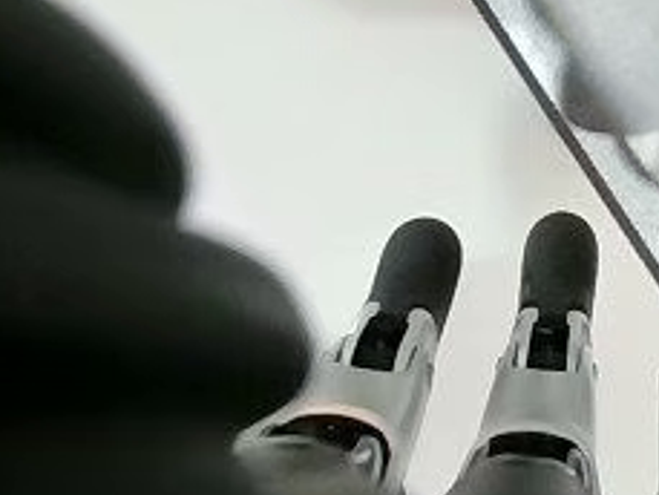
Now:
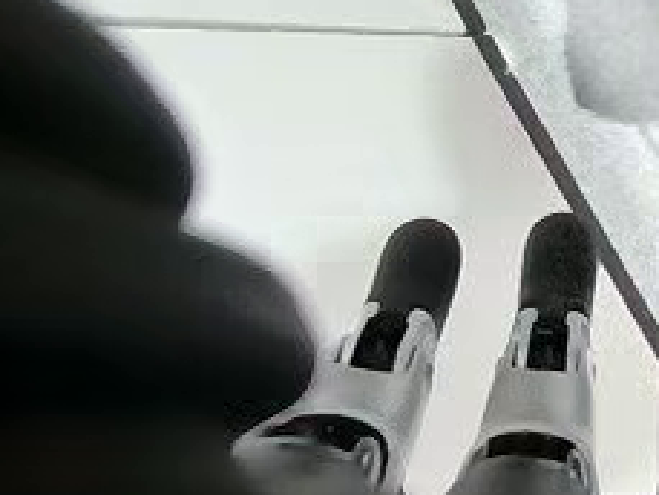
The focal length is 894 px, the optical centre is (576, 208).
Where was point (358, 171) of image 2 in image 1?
out of view
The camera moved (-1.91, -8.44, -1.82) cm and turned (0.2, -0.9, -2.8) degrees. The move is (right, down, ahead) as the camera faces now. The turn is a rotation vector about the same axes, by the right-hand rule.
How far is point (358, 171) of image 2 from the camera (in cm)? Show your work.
In image 1: out of view, so can't triangulate
Estimated depth ≈ 36.5 cm
